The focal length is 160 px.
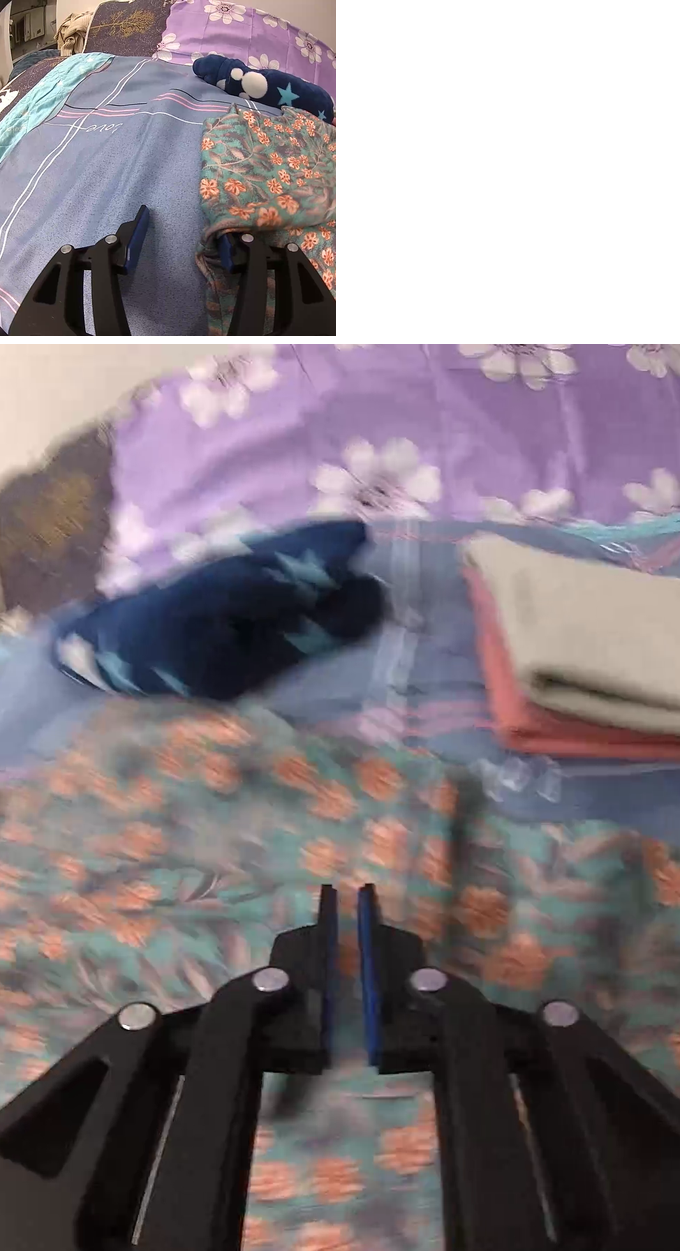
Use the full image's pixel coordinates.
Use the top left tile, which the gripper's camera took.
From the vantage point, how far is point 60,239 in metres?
0.107

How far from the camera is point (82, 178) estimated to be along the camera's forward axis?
152 mm

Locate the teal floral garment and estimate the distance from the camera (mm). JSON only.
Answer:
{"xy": [298, 176], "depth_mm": 128}

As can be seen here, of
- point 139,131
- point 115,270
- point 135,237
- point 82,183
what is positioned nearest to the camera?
point 115,270

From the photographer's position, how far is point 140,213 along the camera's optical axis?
10.7 centimetres

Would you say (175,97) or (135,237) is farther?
(175,97)

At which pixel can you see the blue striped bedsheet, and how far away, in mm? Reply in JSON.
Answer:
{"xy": [104, 168], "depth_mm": 156}

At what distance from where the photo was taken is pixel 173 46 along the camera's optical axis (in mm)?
645

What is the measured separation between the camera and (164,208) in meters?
0.121

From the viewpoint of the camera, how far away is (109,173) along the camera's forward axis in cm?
15.0

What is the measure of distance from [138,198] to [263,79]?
1.104ft

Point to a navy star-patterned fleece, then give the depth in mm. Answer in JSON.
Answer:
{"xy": [272, 85], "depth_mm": 249}

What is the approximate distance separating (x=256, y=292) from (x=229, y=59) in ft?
1.371

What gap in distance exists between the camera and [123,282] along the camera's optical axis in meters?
0.084

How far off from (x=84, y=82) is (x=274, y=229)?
1.454ft

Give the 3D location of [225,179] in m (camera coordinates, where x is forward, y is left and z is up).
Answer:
(0.123, -0.047, -0.009)

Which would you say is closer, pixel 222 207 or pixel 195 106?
pixel 222 207

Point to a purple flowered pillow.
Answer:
(246,33)

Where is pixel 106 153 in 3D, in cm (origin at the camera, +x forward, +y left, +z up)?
(16.9, 6.9, 1.6)

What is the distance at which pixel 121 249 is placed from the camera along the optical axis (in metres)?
0.073

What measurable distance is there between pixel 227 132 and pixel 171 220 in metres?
0.111
